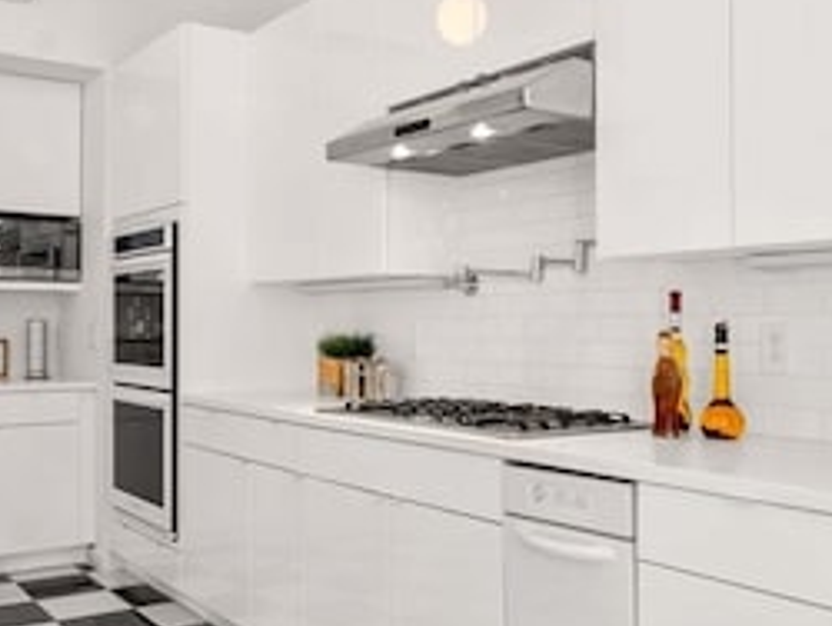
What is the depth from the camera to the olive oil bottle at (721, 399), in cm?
237.5
